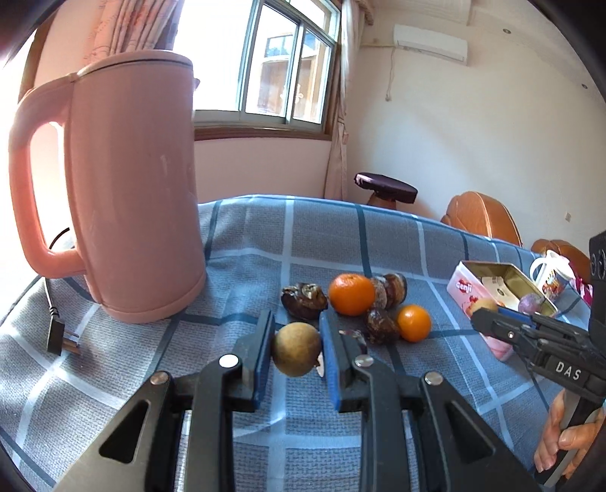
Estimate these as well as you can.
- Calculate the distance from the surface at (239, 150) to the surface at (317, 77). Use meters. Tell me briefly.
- My estimate is 1.28m.
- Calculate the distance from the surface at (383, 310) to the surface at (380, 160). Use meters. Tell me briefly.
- My estimate is 2.48m.
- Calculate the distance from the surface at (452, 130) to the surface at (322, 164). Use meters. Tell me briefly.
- My estimate is 1.47m.
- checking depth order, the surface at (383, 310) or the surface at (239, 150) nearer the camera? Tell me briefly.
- Looks like the surface at (383, 310).
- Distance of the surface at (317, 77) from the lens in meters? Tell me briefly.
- Looks like 1.66m.
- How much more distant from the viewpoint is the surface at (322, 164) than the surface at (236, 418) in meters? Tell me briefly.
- That's about 2.04m.
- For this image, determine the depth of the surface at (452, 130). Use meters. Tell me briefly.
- Roughly 1.69m.
